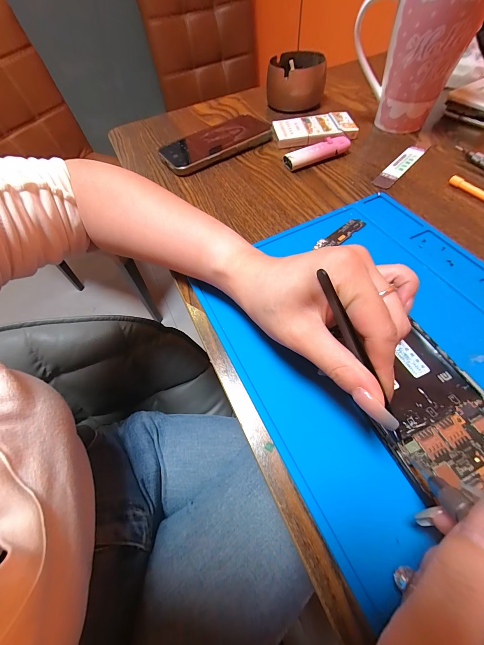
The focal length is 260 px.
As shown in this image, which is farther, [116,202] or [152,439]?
[152,439]

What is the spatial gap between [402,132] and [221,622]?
1.917 ft

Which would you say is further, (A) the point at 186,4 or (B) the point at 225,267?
(A) the point at 186,4

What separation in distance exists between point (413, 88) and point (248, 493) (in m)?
0.49

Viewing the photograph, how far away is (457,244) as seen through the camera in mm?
240

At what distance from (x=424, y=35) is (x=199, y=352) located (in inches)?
20.56

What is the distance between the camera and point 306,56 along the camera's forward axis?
1.321ft

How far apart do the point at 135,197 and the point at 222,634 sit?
396 millimetres

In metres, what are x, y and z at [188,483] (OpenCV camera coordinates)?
(-0.071, 0.215, 0.350)

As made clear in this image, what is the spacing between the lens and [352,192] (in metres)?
0.30

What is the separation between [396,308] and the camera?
0.14 meters

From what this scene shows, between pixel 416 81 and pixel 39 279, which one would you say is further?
pixel 39 279

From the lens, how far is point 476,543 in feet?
0.28

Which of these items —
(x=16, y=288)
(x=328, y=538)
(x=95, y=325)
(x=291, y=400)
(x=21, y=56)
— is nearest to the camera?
(x=328, y=538)

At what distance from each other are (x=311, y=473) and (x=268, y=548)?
15.1 cm

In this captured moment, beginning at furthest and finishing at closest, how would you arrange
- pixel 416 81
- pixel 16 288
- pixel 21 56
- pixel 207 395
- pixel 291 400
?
pixel 16 288 → pixel 21 56 → pixel 207 395 → pixel 416 81 → pixel 291 400

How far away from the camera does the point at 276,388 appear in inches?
7.21

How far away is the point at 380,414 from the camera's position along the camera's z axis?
0.414 ft

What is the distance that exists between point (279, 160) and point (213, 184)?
0.09 metres

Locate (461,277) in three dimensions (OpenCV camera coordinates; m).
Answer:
(0.183, -0.037, 0.219)

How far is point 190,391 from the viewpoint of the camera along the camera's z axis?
20.37 inches

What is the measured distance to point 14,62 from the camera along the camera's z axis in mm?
762

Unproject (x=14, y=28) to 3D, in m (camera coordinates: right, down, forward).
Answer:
(-0.644, -0.833, 0.742)
